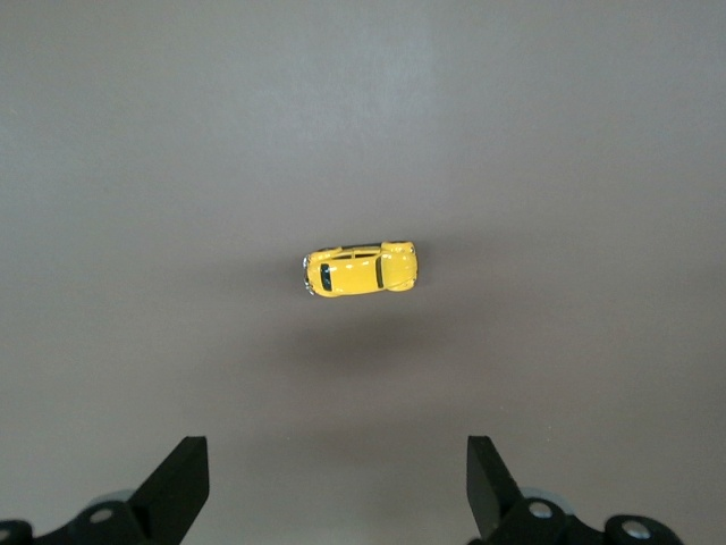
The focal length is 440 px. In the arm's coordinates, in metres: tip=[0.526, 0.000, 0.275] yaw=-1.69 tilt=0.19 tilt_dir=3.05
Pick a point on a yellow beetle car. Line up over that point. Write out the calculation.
Yellow beetle car: pixel (359, 269)
Going straight down, the gripper lands at: (353, 271)
Error right in the image: about 0.005 m
Error up in the image: about 0.001 m
Image right, in the arm's axes = (cos(yaw), sin(yaw)) = (cos(-1.69), sin(-1.69)) = (-0.119, -0.993)
Image up, in the arm's axes = (-sin(yaw), cos(yaw)) = (0.993, -0.119)
Move = error right * image right + error up * image up = 0.005 * (-0.119, -0.993) + 0.001 * (0.993, -0.119) = (0.000, -0.005) m
New position = tip + move = (0.526, 0.000) + (0.000, -0.005) = (0.526, -0.005) m
Distance to move = sqrt(0.000^2 + (-0.005)^2) = 0.005 m
Lined up already (within 0.02 m)? 0.005 < 0.02, so yes
